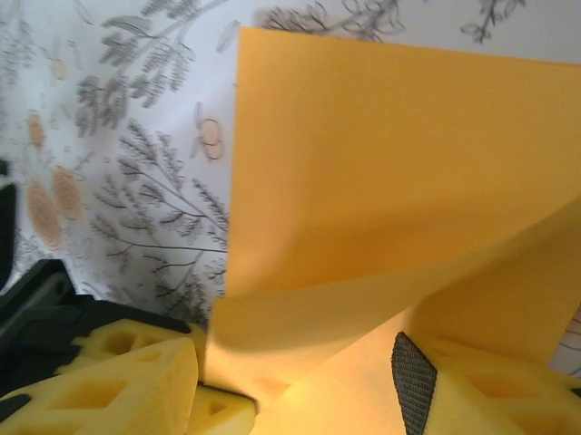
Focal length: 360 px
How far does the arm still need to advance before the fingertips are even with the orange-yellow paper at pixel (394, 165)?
0.5 centimeters
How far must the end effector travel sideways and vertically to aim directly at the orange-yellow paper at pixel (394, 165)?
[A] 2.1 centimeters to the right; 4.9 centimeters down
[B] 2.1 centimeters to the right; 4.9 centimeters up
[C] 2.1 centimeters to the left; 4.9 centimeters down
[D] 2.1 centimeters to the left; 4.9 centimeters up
B
